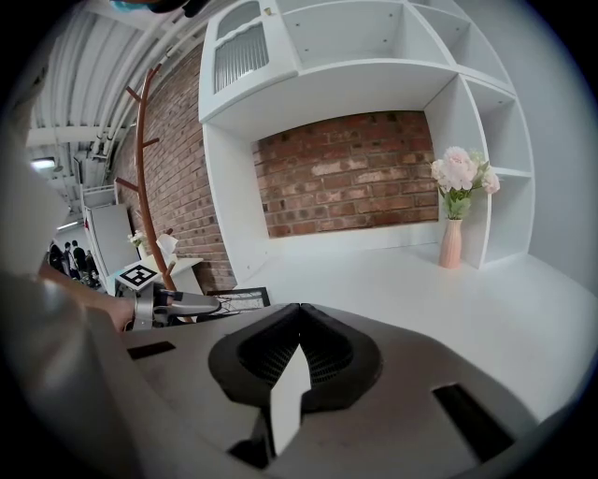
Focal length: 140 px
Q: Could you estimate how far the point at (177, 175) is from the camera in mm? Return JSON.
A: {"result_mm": 770}
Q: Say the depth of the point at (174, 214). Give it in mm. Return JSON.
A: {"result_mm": 872}
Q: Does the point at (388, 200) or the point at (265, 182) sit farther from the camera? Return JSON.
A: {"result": "point at (265, 182)"}
